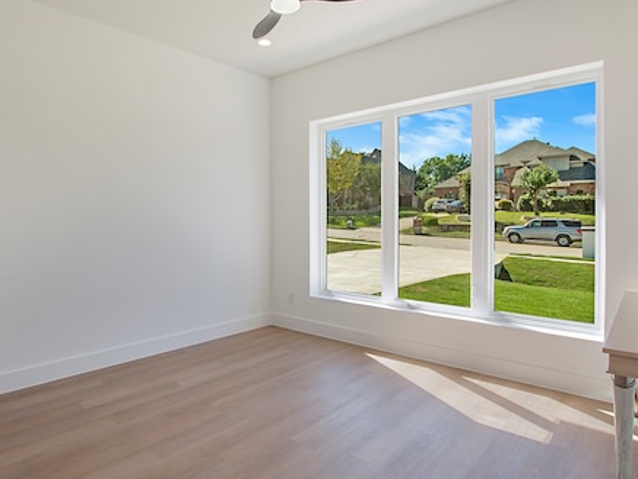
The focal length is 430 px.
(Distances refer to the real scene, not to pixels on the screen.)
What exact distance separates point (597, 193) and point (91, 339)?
4.10 meters

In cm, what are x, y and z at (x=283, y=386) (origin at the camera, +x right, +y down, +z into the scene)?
(-28, 111, 333)

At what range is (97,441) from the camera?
247 cm

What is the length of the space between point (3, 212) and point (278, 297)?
293 centimetres

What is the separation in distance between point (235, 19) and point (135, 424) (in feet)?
10.2

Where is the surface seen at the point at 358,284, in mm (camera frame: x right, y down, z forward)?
(403, 467, 4695)

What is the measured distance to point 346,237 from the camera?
15.7ft

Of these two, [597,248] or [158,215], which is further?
[158,215]

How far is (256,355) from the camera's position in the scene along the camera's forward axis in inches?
158

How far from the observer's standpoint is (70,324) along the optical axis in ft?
11.2

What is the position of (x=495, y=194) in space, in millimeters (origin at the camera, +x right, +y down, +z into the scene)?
(1468, -380, 3754)

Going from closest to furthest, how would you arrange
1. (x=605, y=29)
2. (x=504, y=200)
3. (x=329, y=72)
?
(x=605, y=29) → (x=504, y=200) → (x=329, y=72)

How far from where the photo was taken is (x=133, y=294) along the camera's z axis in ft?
12.6

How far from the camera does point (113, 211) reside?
366cm

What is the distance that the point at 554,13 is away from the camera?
321cm

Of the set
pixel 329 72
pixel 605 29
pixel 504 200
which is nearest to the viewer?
pixel 605 29

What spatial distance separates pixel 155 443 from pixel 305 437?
2.83ft

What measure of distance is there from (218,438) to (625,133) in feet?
10.6

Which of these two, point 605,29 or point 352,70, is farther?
point 352,70

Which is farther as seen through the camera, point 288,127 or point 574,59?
point 288,127

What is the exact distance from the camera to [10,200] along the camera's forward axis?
305 centimetres

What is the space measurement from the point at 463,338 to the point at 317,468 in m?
1.95

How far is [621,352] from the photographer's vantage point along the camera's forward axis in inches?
62.8
